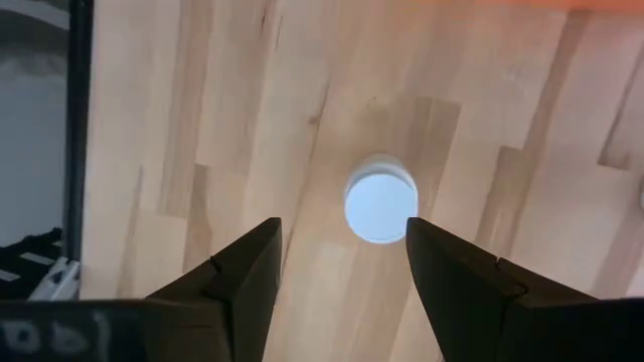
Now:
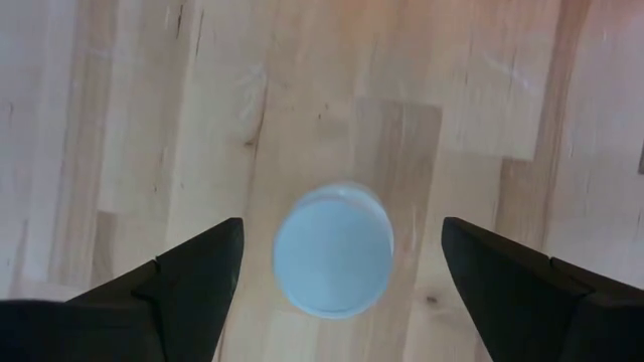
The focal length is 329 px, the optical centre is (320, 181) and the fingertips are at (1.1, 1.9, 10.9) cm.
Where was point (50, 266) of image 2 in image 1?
[160, 202]
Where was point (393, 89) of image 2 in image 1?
[427, 89]
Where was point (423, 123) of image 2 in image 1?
[445, 115]
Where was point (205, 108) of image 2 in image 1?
[281, 92]
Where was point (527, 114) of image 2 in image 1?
[524, 114]
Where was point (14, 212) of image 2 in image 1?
[132, 161]
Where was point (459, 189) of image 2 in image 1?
[466, 166]
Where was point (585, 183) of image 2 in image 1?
[558, 169]
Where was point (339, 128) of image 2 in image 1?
[382, 115]
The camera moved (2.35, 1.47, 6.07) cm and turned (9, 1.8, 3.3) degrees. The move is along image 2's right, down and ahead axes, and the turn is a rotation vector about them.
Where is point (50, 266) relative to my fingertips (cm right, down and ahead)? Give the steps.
Same point in image 1: (160, 202)
Lens distortion: small
Without the rotation = (160, 202) rotated by (-9, -1.8, -3.3) degrees = (146, 266)
Shift in x = 146 - 50 = 96 px
Pixels from centre = 146 - 320 = -174 px
Depth = (focal length * move right - pixels from centre * move ahead) / shift = (329 * 2.35 - (-174) * 6.07) / 96 = (773.15 - (-1056.18)) / 96 = 1829.33 / 96 = 19.1 cm
Right of the camera ~ -15.9 cm
Down from the camera ~ 5.1 cm
Offset = (right, down, depth) - fingertips = (-15.9, 5.1, 19.1) - (1.1, 1.9, 10.9) = (-17.0, 3.2, 8.2) cm
Between the fingers? no
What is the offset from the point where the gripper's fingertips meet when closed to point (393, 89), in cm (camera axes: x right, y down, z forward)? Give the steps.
Same point in image 1: (427, 89)
Lens distortion: small
Without the rotation = (427, 89) rotated by (-9, -1.8, -3.3) degrees = (409, 138)
Shift in y = 138 - 89 = 49 px
Pixels from centre = 138 - 181 = -43 px
Depth = (focal length * move down - pixels from centre * move ahead) / shift = (329 * 1.47 - (-43) * 6.07) / 49 = (483.63 - (-261.01)) / 49 = 744.64 / 49 = 15.2 cm
Right of the camera = (x - centre x) * depth / focal length = (393 - 320) * 15.2 / 329 = 3.4 cm
Down from the camera = (y - centre y) * depth / focal length = (89 - 181) * 15.2 / 329 = -4.3 cm
Offset = (right, down, depth) - fingertips = (3.4, -4.3, 15.2) - (1.1, 1.9, 10.9) = (2.3, -6.2, 4.3) cm
Between the fingers? no
